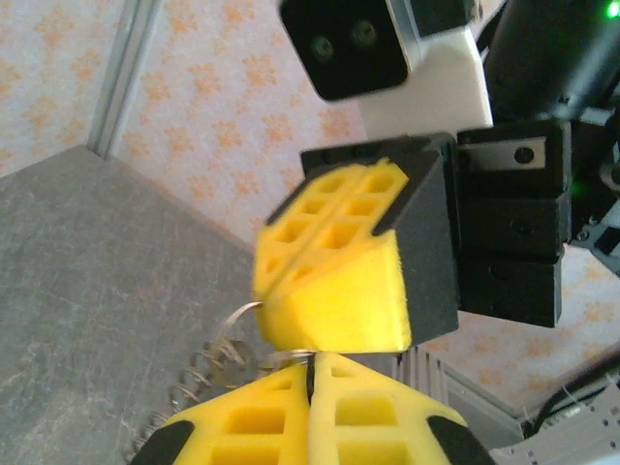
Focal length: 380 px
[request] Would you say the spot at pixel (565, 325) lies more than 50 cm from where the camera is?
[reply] Yes.
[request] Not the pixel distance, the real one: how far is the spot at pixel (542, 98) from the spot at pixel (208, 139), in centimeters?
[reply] Approximately 58.6 cm.
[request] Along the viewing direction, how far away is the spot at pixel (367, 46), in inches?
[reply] Approximately 5.0 in.
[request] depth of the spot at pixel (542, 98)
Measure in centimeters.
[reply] Approximately 16.6 cm.
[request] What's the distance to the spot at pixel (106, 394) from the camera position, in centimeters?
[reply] Approximately 42.4 cm.
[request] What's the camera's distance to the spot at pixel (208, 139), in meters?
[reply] Approximately 0.673 m.
